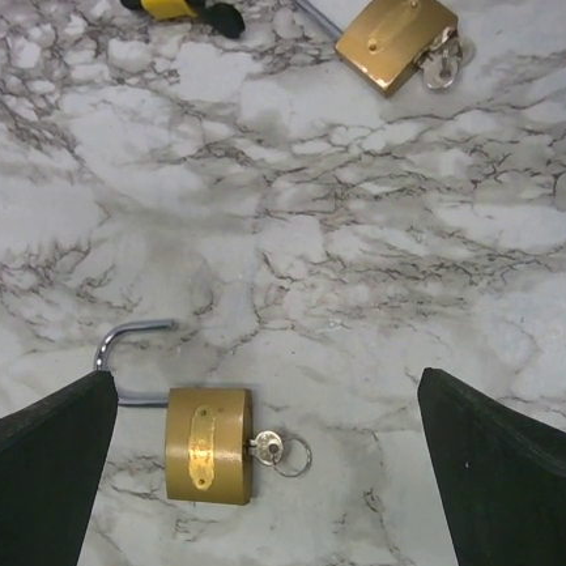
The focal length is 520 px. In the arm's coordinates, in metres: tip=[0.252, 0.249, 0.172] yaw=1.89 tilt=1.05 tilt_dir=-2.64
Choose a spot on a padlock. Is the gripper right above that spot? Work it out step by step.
Padlock: pixel (213, 445)
Going straight down, the gripper lands at: (360, 389)
Gap right in the image ~ -0.083 m
Gap up in the image ~ -0.032 m
Image right, in the arm's axes = (cos(yaw), sin(yaw)) = (cos(1.89), sin(1.89)) = (-0.314, 0.949)
Image up, in the arm's axes = (-sin(yaw), cos(yaw)) = (-0.949, -0.314)
Move = gap right * image right + gap up * image up = -0.083 * (-0.314, 0.949) + (-0.032) * (-0.949, -0.314) = (0.056, -0.069) m
New position = tip + move = (0.252, 0.249) + (0.056, -0.069) = (0.308, 0.180) m
Distance to move = sqrt(0.056**2 + (-0.069)**2) = 0.089 m
Lined up (within 0.02 m)? 0.089 >= 0.02, so no
